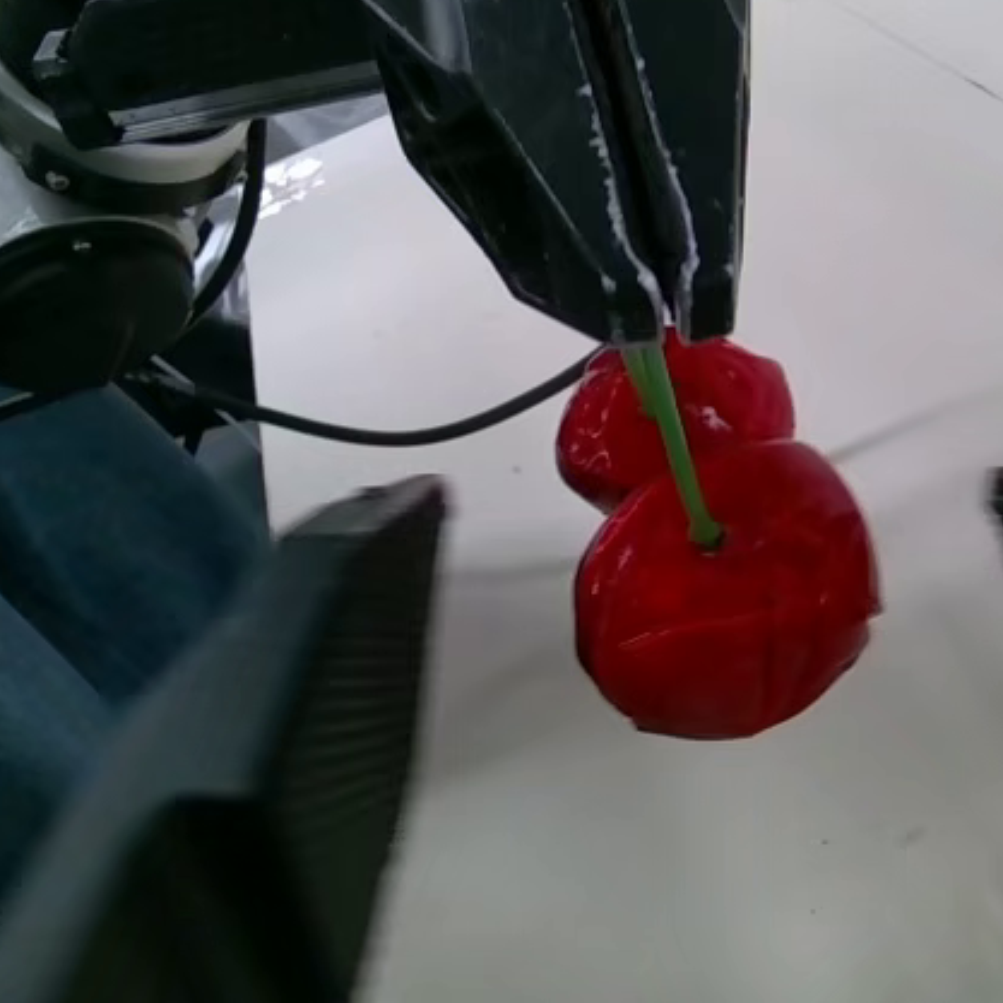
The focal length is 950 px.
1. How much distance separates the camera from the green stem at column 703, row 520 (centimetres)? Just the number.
9
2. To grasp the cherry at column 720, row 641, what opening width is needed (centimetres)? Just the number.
3
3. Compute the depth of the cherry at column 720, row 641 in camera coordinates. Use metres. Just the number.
0.09
